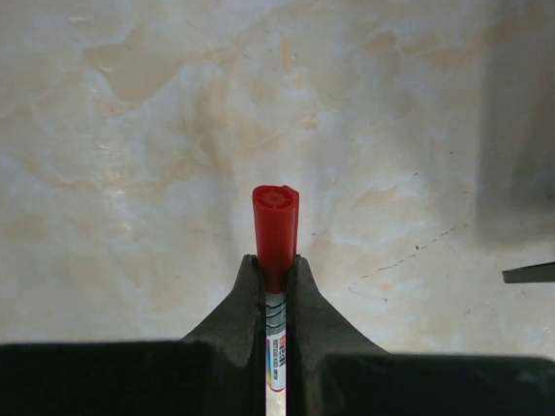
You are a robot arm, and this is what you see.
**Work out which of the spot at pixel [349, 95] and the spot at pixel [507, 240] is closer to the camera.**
The spot at pixel [349, 95].

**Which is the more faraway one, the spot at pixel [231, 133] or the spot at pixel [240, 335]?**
The spot at pixel [231, 133].

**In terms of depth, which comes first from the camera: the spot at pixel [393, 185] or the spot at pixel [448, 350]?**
The spot at pixel [393, 185].

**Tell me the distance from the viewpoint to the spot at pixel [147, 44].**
6.9 inches.

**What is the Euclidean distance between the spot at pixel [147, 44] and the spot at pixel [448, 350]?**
8.8 inches.

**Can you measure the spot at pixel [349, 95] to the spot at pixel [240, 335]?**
5.2 inches.

